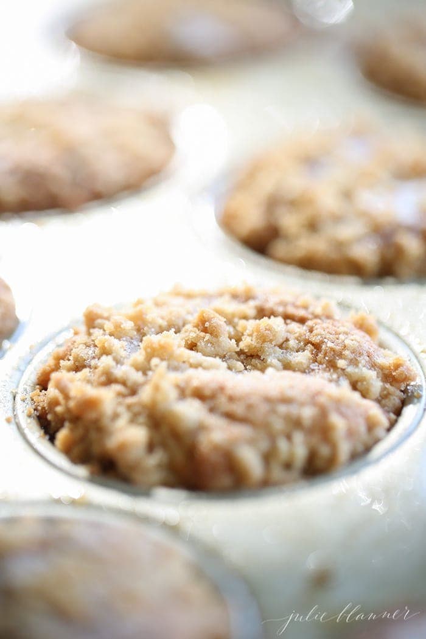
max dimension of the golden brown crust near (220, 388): 6.7 cm
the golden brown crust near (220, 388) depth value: 20.5 cm
